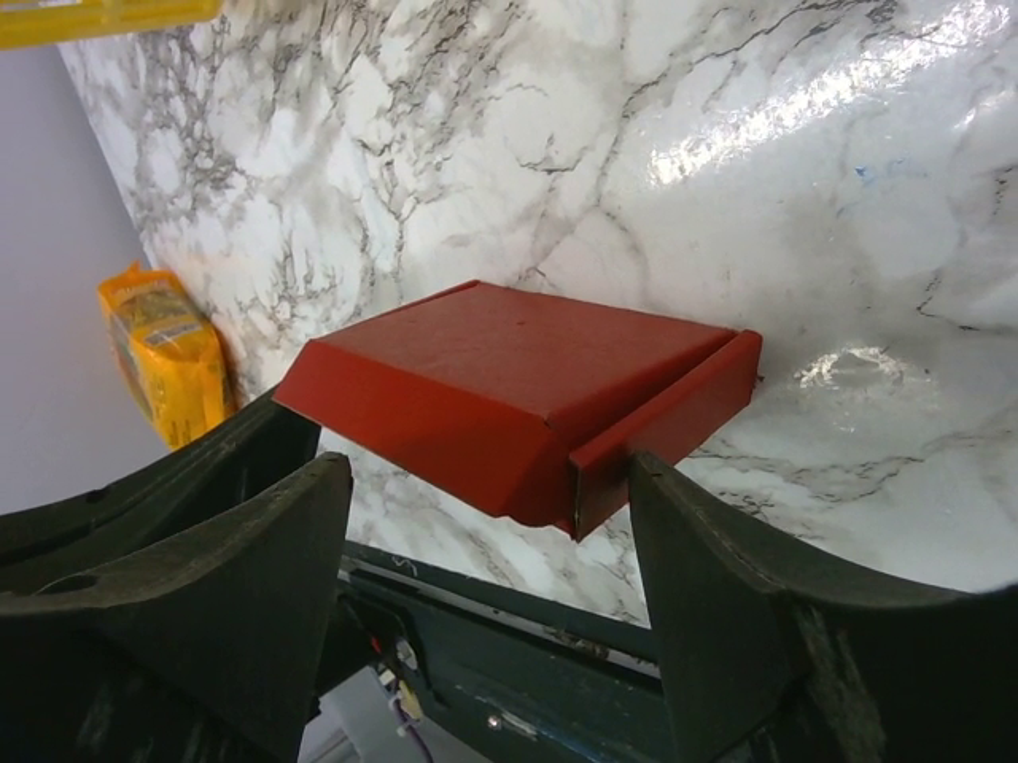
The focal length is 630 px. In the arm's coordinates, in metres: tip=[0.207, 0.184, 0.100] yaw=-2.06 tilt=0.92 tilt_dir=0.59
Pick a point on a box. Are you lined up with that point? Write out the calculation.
Box: pixel (509, 374)
Spot straight below the gripper: (487, 467)
Gap right in the image ≈ -0.013 m (measured parallel to the ground, though from here the point appears right of the landing spot)
Gap up in the image ≈ 0.014 m
Image right, in the arm's axes = (cos(yaw), sin(yaw)) = (cos(-2.06), sin(-2.06)) = (-0.470, -0.883)
Image up, in the arm's axes = (-sin(yaw), cos(yaw)) = (0.883, -0.470)
Move = gap right × image right + gap up × image up = -0.013 × (-0.470, -0.883) + 0.014 × (0.883, -0.470) = (0.018, 0.005) m
Target = tip + move = (0.207, 0.184) + (0.018, 0.005) = (0.225, 0.189) m
Distance to move = √(0.018² + 0.005²) = 0.019 m
Lined up (within 0.02 m)? 0.019 < 0.02, so yes
